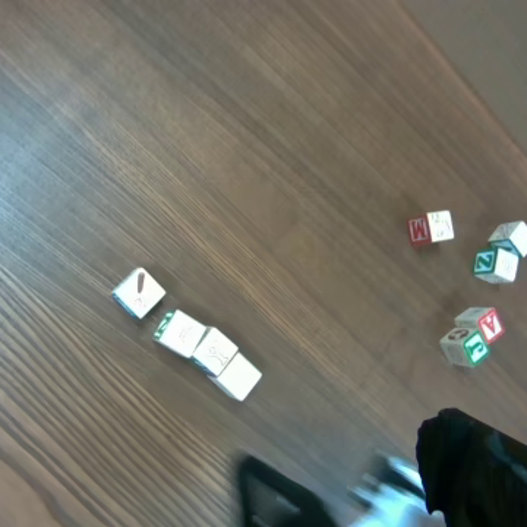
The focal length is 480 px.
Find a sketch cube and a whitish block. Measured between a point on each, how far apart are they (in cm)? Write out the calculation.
Sketch cube: at (480, 316), depth ≈ 49.8 cm
Whitish block: at (139, 292), depth ≈ 38.2 cm
Gap in the image plane ≈ 34.5 cm
Depth gap = 49.8 - 38.2 = 11.6 cm
Distance = sqrt(gap in the image plane^2 + depth gap^2) = sqrt(34.5^2 + 11.6^2) = 36.4 cm
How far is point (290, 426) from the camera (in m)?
0.446
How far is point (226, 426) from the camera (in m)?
0.427
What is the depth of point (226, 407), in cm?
42.8
